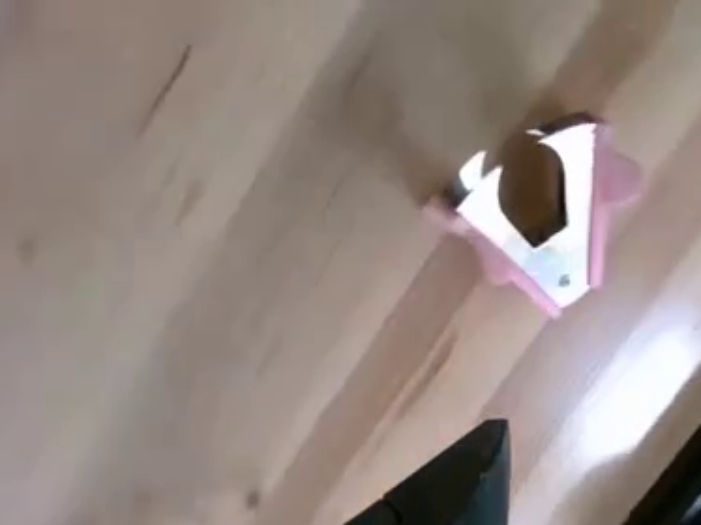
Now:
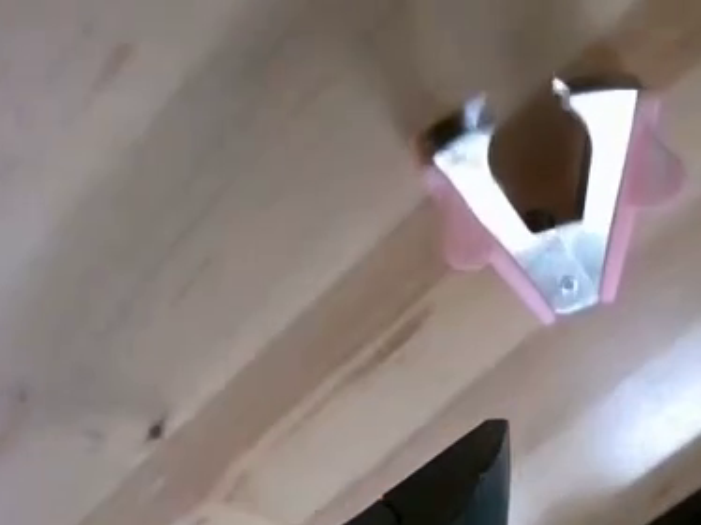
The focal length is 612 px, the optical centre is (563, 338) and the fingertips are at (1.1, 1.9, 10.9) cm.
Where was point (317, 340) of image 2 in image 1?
[372, 384]
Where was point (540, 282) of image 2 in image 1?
[545, 285]
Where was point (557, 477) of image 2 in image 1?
[575, 459]
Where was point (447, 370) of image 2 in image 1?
[477, 382]
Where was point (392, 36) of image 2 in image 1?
[396, 126]
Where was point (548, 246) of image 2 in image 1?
[546, 254]
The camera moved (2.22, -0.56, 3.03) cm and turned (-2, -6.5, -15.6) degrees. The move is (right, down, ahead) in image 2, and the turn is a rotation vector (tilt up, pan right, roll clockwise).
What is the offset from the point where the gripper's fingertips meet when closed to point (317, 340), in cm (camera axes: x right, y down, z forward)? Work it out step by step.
Match in image 1: (372, 384)
Lens distortion: small
Without the rotation = (372, 384) rotated by (2, 6.5, 15.6) degrees = (443, 320)
Disparity in x = 443 − 317 = 126 px
Pixels from centre = 443 − 563 = -120 px
Depth = (focal length × move right − pixels from centre × move ahead) / disparity = (612 × 2.22 − (-120) × 3.03) / 126 = (1358.64 − (-363.6)) / 126 = 1722.24 / 126 = 13.7 cm
Right of the camera = (x − centre x) × depth / focal length = (317 − 563) × 13.7 / 612 = -5.5 cm
Down from the camera = (y − centre y) × depth / focal length = (340 − 338) × 13.7 / 612 = 0.0 cm
From the fingertips = (right, down, depth) − fingertips = (-5.5, 0.0, 13.7) − (1.1, 1.9, 10.9) = (-6.6, -1.9, 2.8) cm
Would the fingertips close on that exact spot? no
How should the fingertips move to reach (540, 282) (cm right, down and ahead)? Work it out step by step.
Match in image 1: (545, 285)
Lens distortion: small
Without the rotation = (545, 285) rotated by (2, 6.5, 15.6) degrees = (632, 270)
Disparity in x = 632 − 540 = 92 px
Pixels from centre = 632 − 563 = 69 px
Depth = (focal length × move right − pixels from centre × move ahead) / disparity = (612 × 2.22 − 69 × 3.03) / 92 = (1358.64 − 209.07) / 92 = 1149.57 / 92 = 12.5 cm
Right of the camera = (x − centre x) × depth / focal length = (540 − 563) × 12.5 / 612 = -0.5 cm
Down from the camera = (y − centre y) × depth / focal length = (282 − 338) × 12.5 / 612 = -1.1 cm
From the fingertips = (right, down, depth) − fingertips = (-0.5, -1.1, 12.5) − (1.1, 1.9, 10.9) = (-1.6, -3.0, 1.6) cm
Would the fingertips close on that exact spot? no
